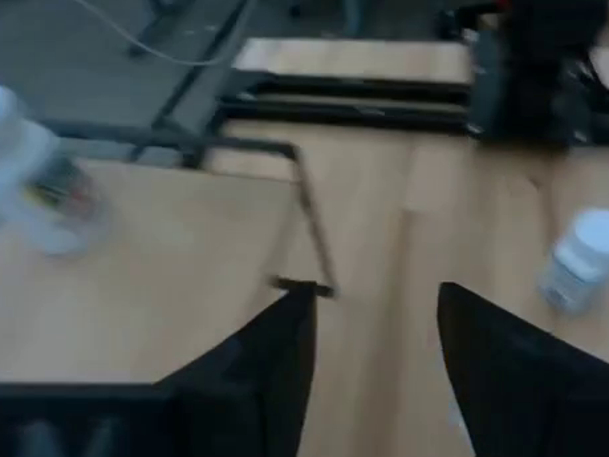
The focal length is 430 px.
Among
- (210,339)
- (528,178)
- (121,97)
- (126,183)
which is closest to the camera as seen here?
(210,339)

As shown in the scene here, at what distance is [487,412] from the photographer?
0.077 m

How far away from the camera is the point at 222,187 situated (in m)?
0.281

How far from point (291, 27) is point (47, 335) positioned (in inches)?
91.71

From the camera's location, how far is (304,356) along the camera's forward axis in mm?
87

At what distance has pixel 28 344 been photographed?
23.8cm

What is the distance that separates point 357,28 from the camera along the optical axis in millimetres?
2120

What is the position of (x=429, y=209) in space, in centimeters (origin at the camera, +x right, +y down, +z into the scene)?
(12.5, -1.9, 42.1)

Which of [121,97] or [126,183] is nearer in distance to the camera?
[126,183]

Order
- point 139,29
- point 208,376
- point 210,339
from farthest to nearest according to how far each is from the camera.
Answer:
1. point 139,29
2. point 210,339
3. point 208,376

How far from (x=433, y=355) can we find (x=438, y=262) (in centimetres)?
8.8

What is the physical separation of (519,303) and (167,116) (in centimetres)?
195.7

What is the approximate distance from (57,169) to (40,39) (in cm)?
313.0

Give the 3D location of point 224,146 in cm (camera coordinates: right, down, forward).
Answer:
(-4.6, -4.8, 25.9)

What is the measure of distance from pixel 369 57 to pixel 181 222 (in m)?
0.422

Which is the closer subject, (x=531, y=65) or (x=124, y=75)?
(x=531, y=65)

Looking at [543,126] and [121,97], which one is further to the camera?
[121,97]

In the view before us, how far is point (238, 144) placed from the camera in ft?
0.839

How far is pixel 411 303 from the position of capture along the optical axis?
14.38 inches

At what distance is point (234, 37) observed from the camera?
236.1 cm

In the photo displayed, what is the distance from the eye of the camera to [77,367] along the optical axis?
224 millimetres

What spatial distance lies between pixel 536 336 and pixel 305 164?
432 millimetres

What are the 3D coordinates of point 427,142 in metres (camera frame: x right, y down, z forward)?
(0.140, -0.097, 0.477)
